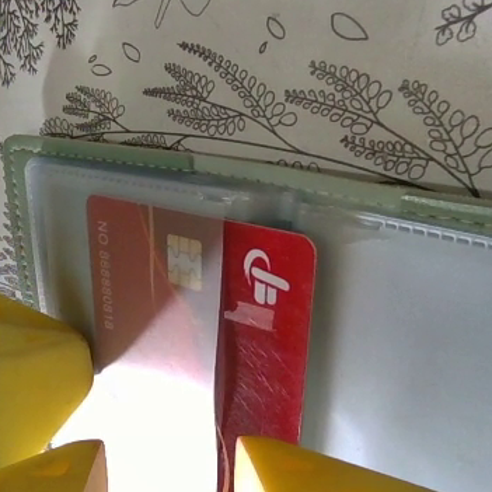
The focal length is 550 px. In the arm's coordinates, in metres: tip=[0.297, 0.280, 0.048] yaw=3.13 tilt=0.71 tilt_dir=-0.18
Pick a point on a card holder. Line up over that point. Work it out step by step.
Card holder: at (459, 381)
Spot straight below the gripper: (250, 399)
Offset right in the image ≈ 0.035 m
Offset up in the image ≈ 0.014 m
Image right, in the arm's axes = (cos(yaw), sin(yaw)) = (cos(3.13), sin(3.13)) = (-1.000, 0.012)
Image up, in the arm's axes = (-sin(yaw), cos(yaw)) = (-0.012, -1.000)
Move = offset right × image right + offset up × image up = 0.035 × (-1.000, 0.012) + 0.014 × (-0.012, -1.000) = (-0.035, -0.014) m
New position = tip + move = (0.297, 0.280) + (-0.035, -0.014) = (0.262, 0.266) m
Length of the move = √((-0.035)² + (-0.014)²) = 0.038 m
Already lined up (within 0.02 m)? 0.038 ≥ 0.02, so no
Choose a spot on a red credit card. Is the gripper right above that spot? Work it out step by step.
Red credit card: at (268, 262)
Spot straight below the gripper: (250, 399)
Offset right in the image ≈ 0.003 m
Offset up in the image ≈ 0.030 m
Image right, in the arm's axes = (cos(yaw), sin(yaw)) = (cos(3.13), sin(3.13)) = (-1.000, 0.012)
Image up, in the arm's axes = (-sin(yaw), cos(yaw)) = (-0.012, -1.000)
Move = offset right × image right + offset up × image up = 0.003 × (-1.000, 0.012) + 0.030 × (-0.012, -1.000) = (-0.003, -0.030) m
New position = tip + move = (0.297, 0.280) + (-0.003, -0.030) = (0.294, 0.250) m
Length of the move = √((-0.003)² + (-0.030)²) = 0.030 m
Lined up (within 0.02 m)? 0.030 ≥ 0.02, so no
